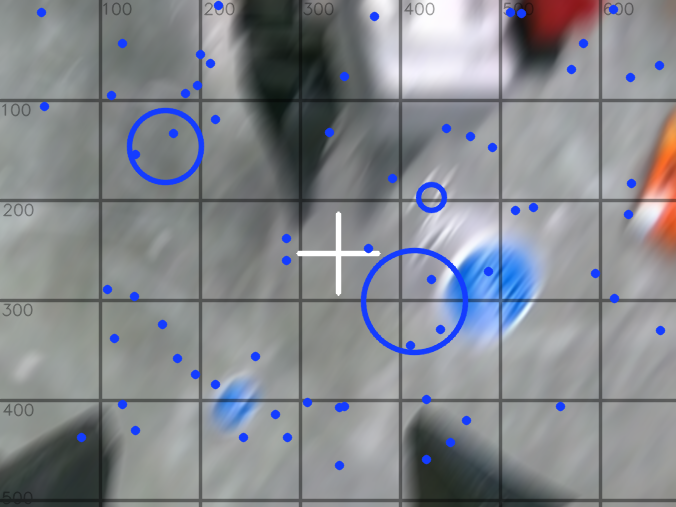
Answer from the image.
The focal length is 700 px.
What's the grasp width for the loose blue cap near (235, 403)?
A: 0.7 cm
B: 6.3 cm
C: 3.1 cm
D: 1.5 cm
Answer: C
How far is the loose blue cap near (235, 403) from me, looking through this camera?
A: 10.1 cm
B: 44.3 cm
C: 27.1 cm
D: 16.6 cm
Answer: B
